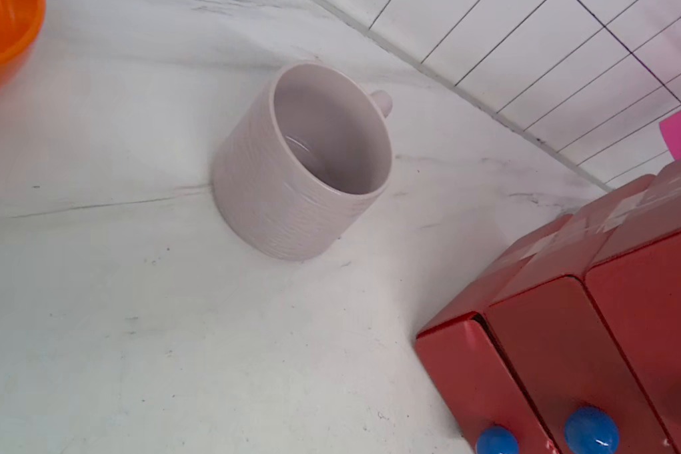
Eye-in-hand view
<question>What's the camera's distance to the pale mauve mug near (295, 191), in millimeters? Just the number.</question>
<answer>258</answer>
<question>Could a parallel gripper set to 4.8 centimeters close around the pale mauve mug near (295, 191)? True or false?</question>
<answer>false</answer>
